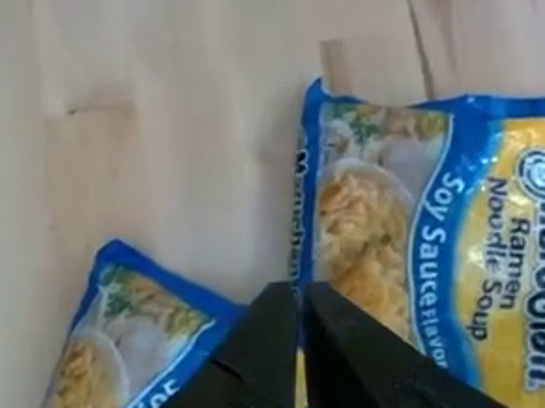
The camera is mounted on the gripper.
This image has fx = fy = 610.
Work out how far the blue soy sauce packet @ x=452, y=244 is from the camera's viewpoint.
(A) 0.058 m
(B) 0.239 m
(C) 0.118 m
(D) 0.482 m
B
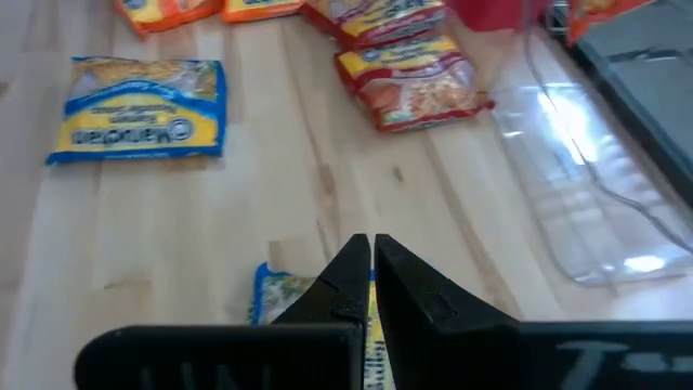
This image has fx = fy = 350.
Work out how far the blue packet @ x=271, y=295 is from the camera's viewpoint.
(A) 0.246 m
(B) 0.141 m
A
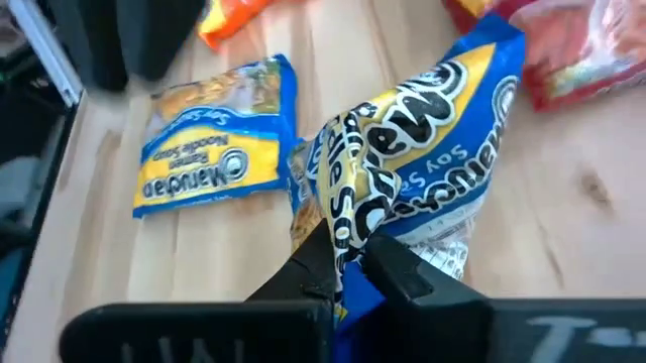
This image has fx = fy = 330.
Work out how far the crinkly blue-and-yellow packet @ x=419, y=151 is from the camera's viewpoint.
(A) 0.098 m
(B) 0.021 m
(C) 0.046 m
A
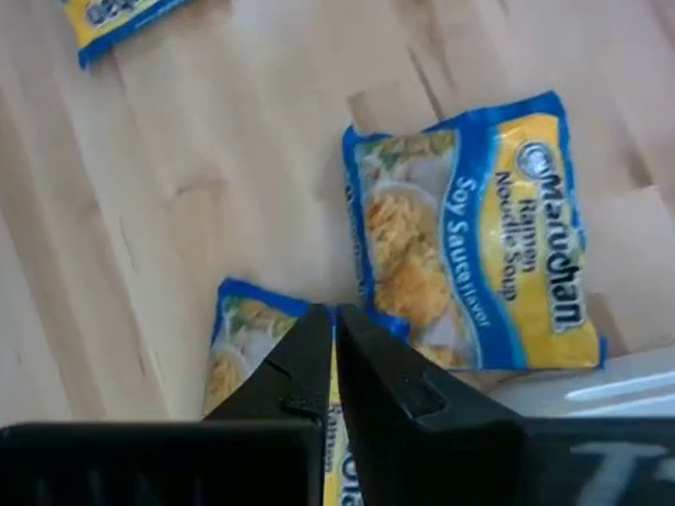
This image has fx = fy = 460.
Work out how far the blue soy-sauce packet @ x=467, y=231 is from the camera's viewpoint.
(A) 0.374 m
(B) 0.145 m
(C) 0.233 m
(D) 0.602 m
C
